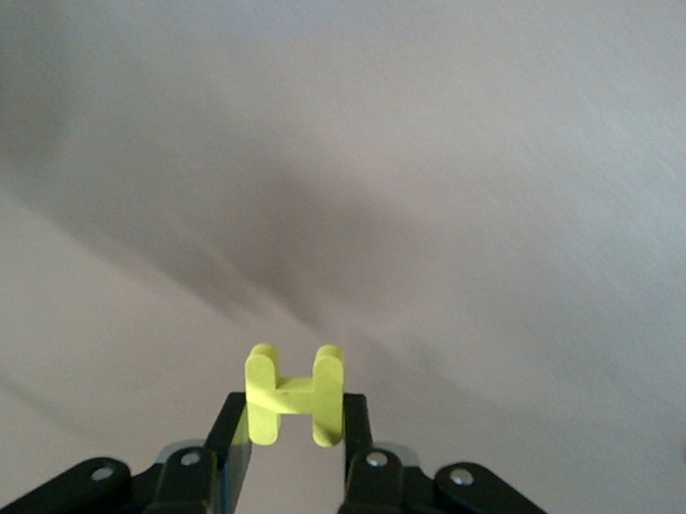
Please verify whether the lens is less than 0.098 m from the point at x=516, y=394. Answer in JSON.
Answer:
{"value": false}
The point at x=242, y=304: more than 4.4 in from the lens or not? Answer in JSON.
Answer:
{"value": true}
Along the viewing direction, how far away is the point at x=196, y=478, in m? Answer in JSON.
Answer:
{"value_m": 0.110}
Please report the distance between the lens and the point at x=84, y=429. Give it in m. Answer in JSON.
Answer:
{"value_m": 0.258}
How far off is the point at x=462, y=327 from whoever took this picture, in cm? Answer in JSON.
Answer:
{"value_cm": 20.0}
